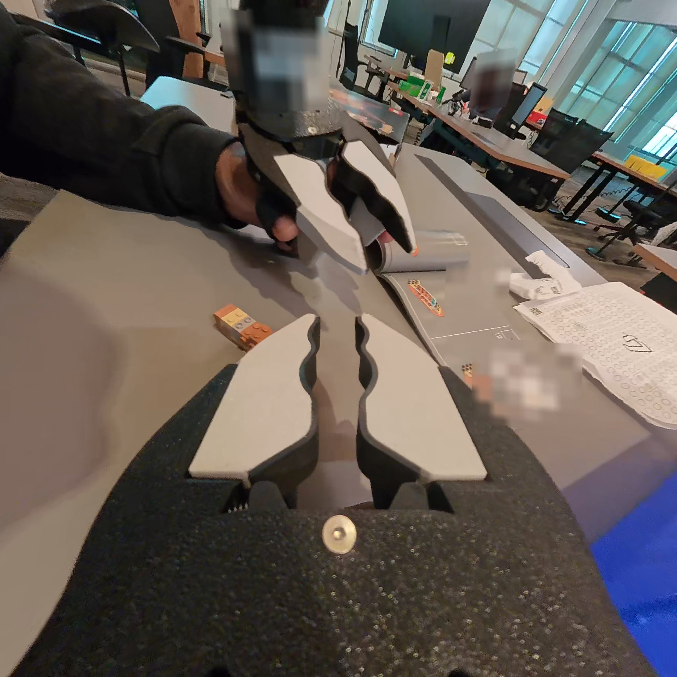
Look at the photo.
d(the point at x=206, y=583, the grey table at pixel x=128, y=293) = 226 millimeters
Euclidean the point at x=439, y=461–the point at x=439, y=585 = 25 millimeters
the point at x=446, y=479/the grey table at pixel x=128, y=293 farther from lens = the grey table at pixel x=128, y=293
further back: the point at x=206, y=583 or the point at x=390, y=190 = the point at x=390, y=190
which nearer the point at x=439, y=461 or the point at x=439, y=585 = the point at x=439, y=585
camera range to the point at x=586, y=476 = 211 millimeters
sensor-to-point at x=19, y=638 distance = 101 millimeters
distance the point at x=390, y=190 to the point at x=446, y=479 = 189 millimeters
